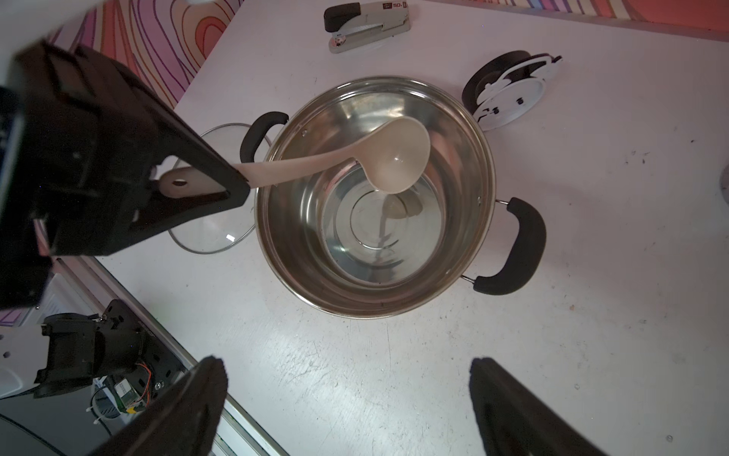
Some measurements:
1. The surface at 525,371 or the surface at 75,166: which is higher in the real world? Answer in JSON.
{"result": "surface at 75,166"}
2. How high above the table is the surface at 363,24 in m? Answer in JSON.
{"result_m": 0.034}
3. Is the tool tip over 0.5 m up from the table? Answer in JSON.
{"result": false}
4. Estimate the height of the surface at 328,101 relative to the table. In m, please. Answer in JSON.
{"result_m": 0.102}
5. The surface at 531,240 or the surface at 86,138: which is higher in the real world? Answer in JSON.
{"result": "surface at 86,138"}
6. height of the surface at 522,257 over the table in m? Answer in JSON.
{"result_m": 0.117}
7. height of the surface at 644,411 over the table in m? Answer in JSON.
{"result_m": 0.000}
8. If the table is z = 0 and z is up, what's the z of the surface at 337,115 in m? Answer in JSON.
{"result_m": 0.085}
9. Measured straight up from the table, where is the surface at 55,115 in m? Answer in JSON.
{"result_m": 0.332}
